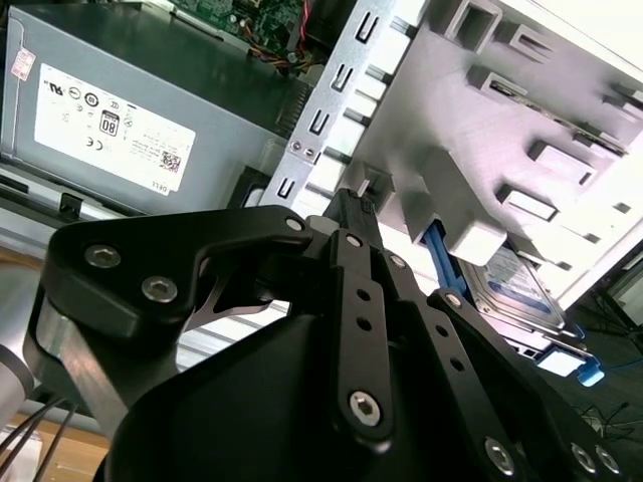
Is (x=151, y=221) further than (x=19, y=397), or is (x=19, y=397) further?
(x=19, y=397)

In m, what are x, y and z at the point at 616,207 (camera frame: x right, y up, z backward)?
(0.293, 0.031, -0.389)

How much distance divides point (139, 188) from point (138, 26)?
10.5 centimetres

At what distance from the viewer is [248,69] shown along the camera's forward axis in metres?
0.282

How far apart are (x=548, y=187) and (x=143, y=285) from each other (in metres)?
0.392

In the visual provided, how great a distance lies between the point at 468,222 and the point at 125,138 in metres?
0.200

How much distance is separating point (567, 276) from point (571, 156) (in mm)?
155

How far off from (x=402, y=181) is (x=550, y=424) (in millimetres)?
308

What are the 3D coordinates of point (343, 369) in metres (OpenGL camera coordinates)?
(0.004, -0.023, -0.070)

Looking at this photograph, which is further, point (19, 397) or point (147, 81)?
point (19, 397)

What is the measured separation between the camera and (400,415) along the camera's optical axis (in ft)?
0.244

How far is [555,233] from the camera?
40.7 centimetres

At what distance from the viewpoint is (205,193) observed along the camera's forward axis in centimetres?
22.0

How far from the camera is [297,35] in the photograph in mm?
177

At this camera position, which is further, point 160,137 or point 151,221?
point 160,137

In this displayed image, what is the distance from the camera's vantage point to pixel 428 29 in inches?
12.14

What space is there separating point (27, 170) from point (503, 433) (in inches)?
9.85

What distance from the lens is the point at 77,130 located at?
0.204 metres

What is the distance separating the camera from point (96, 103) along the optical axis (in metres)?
0.196

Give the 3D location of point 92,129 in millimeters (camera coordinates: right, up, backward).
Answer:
(-117, 57, -203)

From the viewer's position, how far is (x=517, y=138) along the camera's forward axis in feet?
1.146

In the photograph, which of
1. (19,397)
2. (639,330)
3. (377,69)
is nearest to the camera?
(377,69)

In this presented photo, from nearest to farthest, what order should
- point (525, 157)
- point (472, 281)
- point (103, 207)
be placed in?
point (103, 207) < point (472, 281) < point (525, 157)
